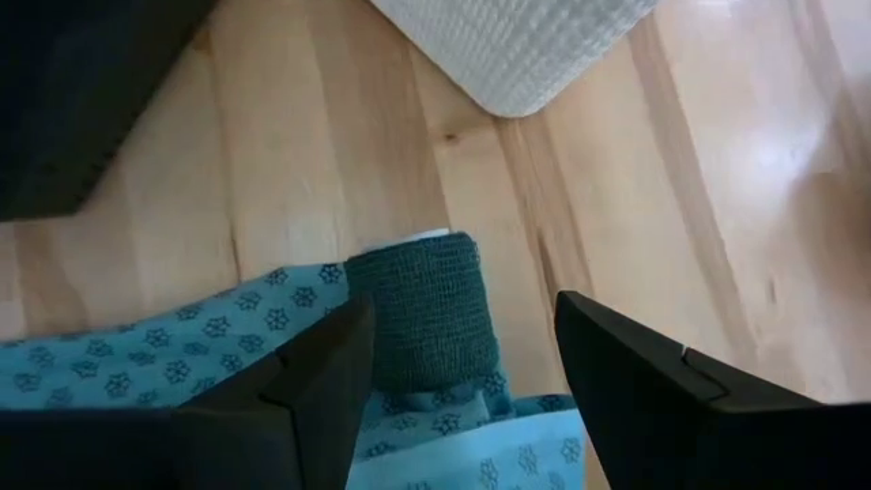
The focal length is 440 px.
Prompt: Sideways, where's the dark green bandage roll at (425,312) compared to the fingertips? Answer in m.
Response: 0.012 metres left.

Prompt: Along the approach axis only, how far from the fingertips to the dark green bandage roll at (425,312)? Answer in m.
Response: 0.040 metres.

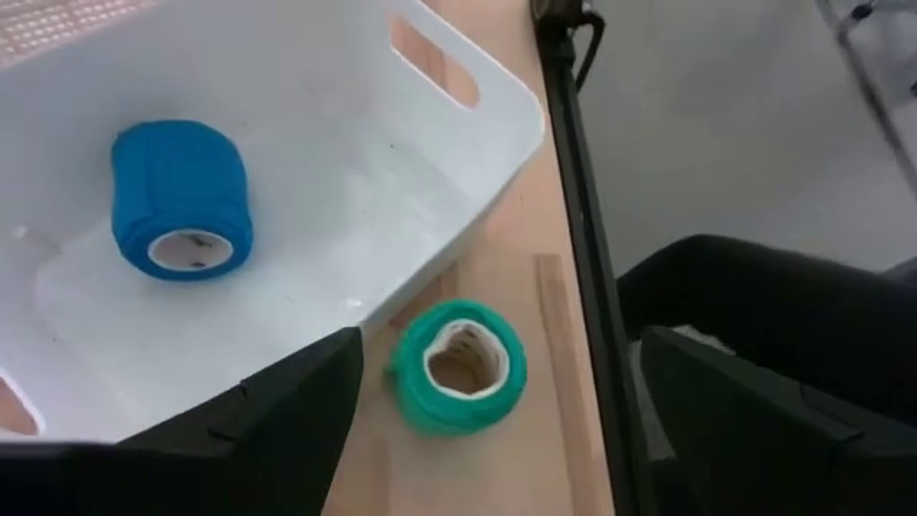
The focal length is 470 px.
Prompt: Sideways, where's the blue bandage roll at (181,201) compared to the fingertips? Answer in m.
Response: 0.119 metres left.

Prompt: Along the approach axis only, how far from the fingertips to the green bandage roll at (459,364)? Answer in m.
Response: 0.093 metres.

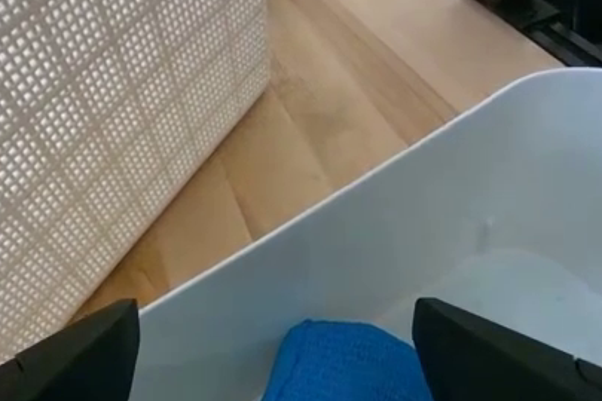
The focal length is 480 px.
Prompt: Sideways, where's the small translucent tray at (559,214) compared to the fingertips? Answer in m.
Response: 0.108 metres right.

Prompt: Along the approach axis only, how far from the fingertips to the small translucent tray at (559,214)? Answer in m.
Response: 0.070 metres.

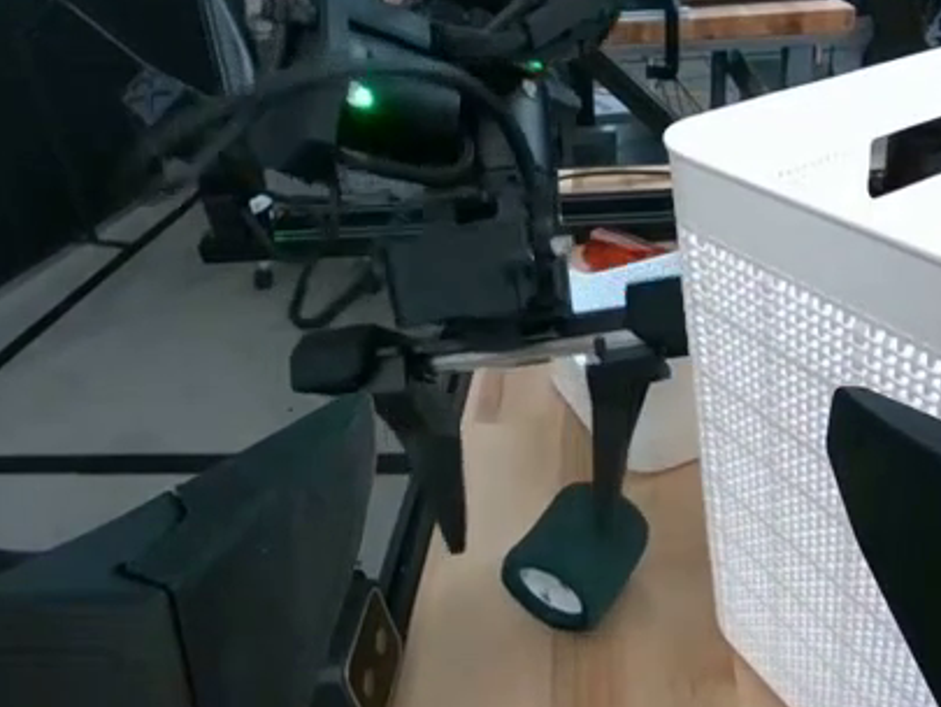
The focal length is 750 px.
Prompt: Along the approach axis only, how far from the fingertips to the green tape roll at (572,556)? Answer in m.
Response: 0.163 metres.

